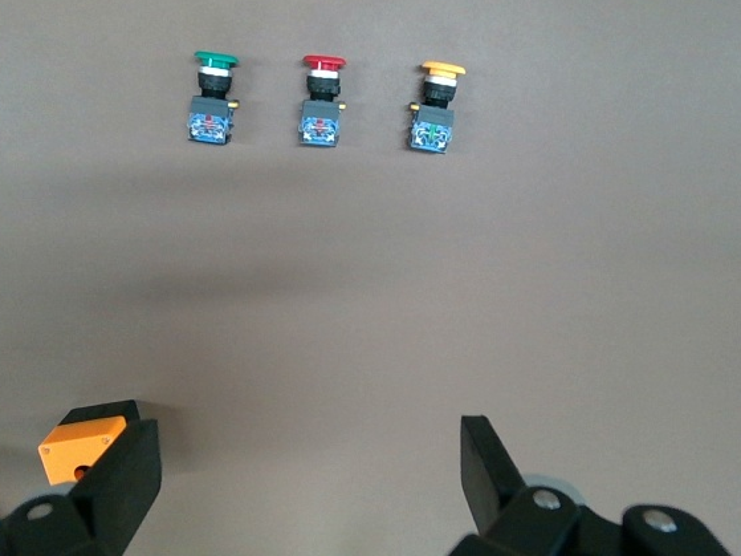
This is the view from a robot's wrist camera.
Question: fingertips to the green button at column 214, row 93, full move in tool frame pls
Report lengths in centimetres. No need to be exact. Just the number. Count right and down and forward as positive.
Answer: -10, -15, 31

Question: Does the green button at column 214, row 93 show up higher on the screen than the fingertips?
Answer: yes

